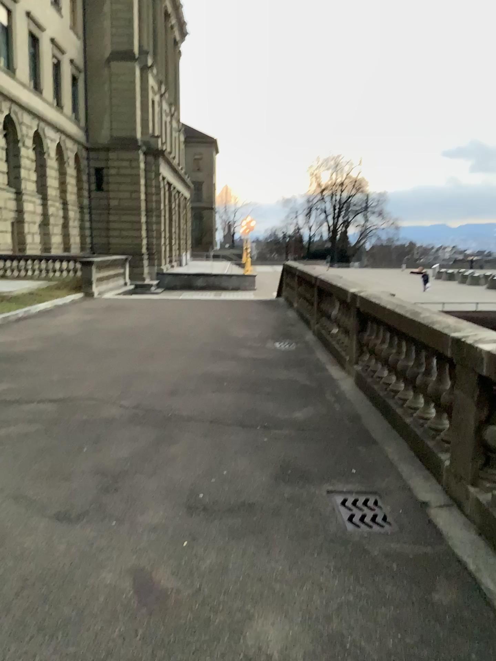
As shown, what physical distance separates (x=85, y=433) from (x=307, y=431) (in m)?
1.81

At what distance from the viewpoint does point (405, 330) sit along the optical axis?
4.64 metres

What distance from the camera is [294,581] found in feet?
8.65

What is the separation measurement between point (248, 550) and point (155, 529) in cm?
53

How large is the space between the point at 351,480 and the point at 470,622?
145cm

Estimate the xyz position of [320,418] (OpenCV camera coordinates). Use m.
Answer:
(0.66, 0.86, 4.98)

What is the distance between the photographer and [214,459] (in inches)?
157

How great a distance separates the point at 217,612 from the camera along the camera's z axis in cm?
238

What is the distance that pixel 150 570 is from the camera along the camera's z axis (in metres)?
2.64

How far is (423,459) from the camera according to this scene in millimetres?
4129

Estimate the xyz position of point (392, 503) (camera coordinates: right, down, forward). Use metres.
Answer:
(0.93, 1.15, 3.50)

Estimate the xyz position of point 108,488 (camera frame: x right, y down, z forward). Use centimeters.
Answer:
(-87, 103, 344)

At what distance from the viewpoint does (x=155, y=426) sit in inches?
180

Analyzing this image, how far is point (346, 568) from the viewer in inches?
109

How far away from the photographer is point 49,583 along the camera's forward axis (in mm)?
2486

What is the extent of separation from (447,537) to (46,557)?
7.03ft

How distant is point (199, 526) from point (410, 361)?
2.38 meters
